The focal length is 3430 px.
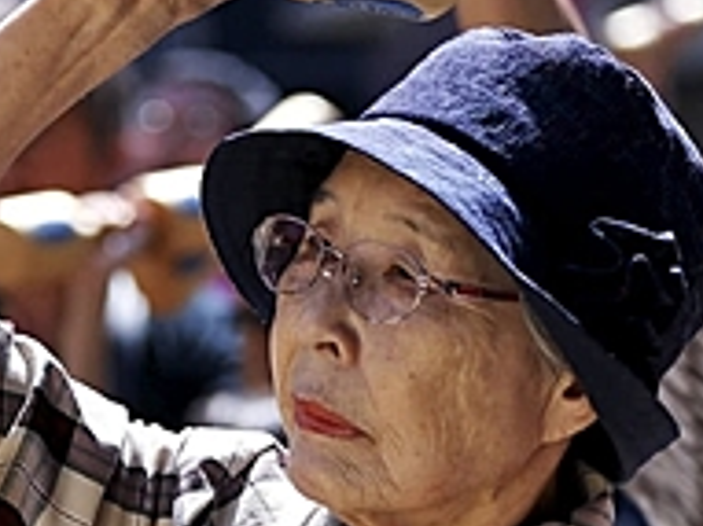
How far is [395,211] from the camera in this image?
241 cm

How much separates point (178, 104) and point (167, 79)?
480 millimetres

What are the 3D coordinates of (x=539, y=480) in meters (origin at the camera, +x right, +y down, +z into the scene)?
(0.14, 0.16, 2.50)

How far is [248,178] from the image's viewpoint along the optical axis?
2.55 metres

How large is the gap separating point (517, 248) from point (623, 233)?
0.30ft

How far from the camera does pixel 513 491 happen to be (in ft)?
8.12

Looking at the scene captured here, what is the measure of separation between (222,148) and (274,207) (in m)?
0.06

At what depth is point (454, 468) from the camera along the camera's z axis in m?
2.41

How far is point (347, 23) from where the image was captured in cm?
1561

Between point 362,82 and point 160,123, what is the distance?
868 centimetres

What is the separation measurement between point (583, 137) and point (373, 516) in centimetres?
31

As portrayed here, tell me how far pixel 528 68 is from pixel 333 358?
25 centimetres

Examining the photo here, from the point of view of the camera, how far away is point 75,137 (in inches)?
217

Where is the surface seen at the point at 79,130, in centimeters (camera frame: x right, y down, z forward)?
(-44, -21, 554)

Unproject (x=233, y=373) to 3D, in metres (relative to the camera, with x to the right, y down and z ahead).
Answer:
(-0.18, 0.17, 5.15)

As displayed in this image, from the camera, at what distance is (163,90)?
21.2 feet

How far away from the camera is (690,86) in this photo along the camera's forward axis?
52.1 ft

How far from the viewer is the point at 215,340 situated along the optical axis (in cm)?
516
